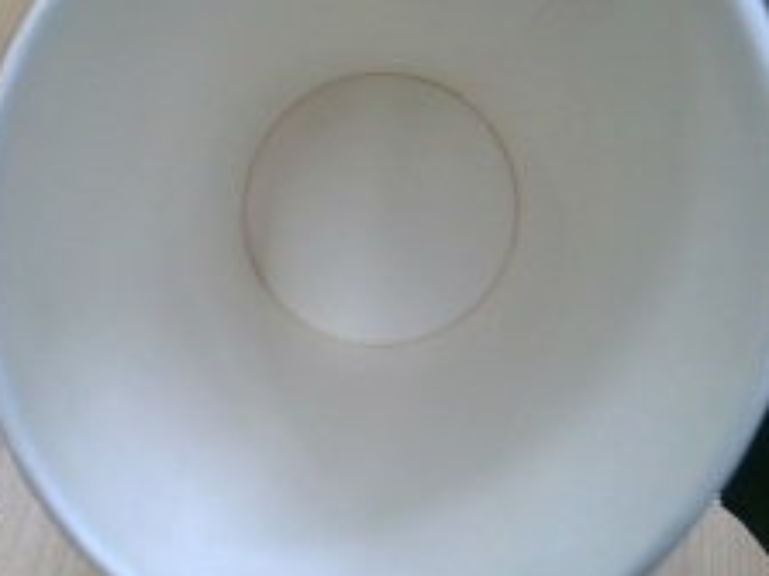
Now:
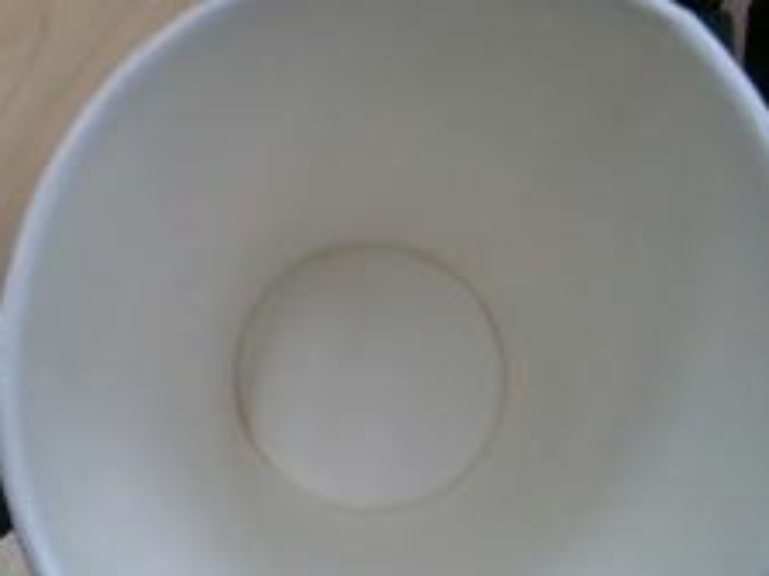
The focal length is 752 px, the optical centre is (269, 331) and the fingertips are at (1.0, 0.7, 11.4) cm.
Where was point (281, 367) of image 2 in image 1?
[290, 211]
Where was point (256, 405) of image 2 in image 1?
[268, 253]
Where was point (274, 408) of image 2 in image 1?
[286, 254]
